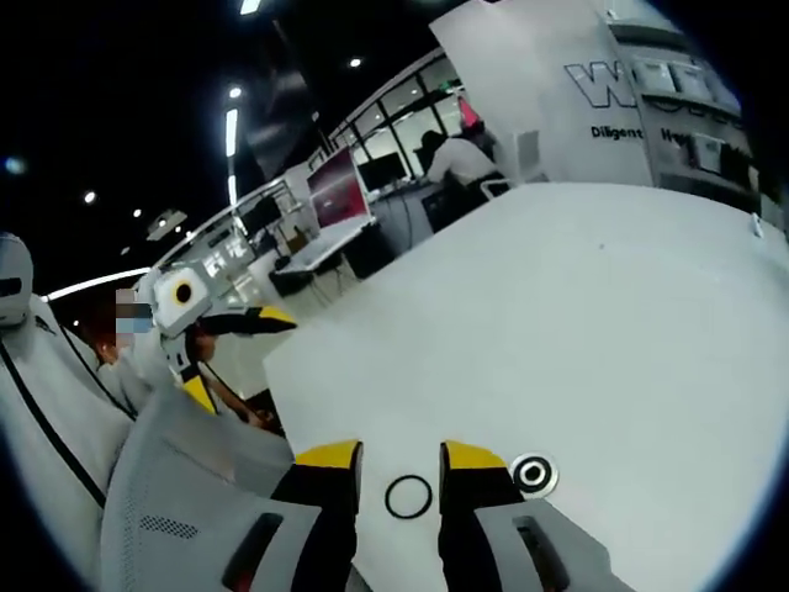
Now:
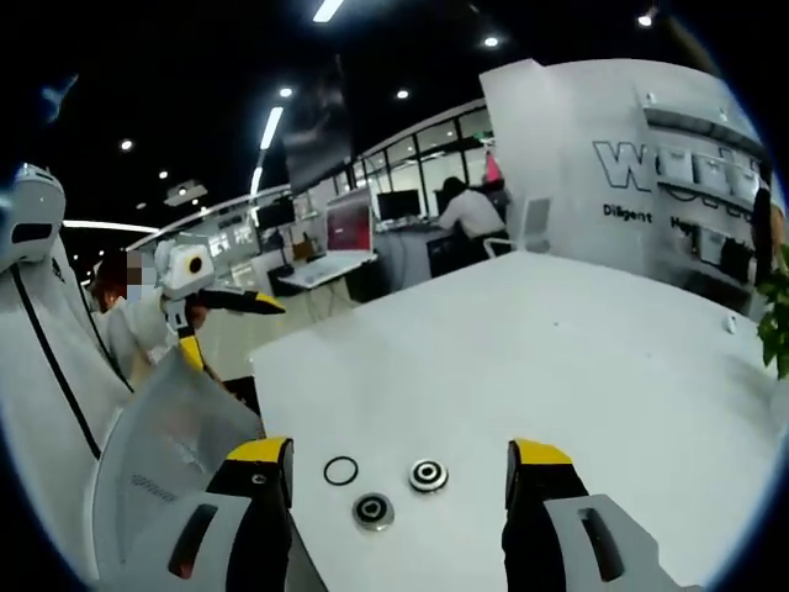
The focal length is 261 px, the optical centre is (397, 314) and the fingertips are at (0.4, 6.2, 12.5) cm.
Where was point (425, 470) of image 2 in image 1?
[530, 472]
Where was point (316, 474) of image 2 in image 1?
[376, 506]
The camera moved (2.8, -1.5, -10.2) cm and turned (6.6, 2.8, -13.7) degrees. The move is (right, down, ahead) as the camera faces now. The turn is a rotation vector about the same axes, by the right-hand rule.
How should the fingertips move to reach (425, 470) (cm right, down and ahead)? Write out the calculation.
Same point in image 1: (530, 472)
Lens distortion: too large to triangulate
Depth by eye ≈ 24.2 cm
Right of the camera ≈ 3.0 cm
Down from the camera ≈ 16.6 cm
From the fingertips = (right, down, depth) − fingertips = (3.0, 16.6, 24.2) − (0.4, 6.2, 12.5) = (2.6, 10.4, 11.7) cm
Is that point where the fingertips would close? no
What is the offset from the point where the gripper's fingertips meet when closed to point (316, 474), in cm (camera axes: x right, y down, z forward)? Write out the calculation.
Same point in image 1: (376, 506)
Lens distortion: noticeable, but triangulation still works here
Corrected for the turn = (376, 506) rotated by (-6.6, -2.8, 13.7) degrees = (307, 545)
Disparity in y = 545 − 474 = 71 px
Pixels from centre = 545 − 314 = 231 px
Depth = (focal length × move down − pixels from centre × move ahead) ÷ disparity = (261 × (-1.5) − 231 × (-10.2)) ÷ 71 = (-391.5 − (-2356.2)) ÷ 71 = 1964.7 ÷ 71 = 27.7 cm
Right of the camera ≈ -10.4 cm
Down from the camera ≈ 20.4 cm
From the fingertips = (right, down, depth) − fingertips = (-10.4, 20.4, 27.7) − (0.4, 6.2, 12.5) = (-10.8, 14.2, 15.2) cm
Is that point where the fingertips would close? no
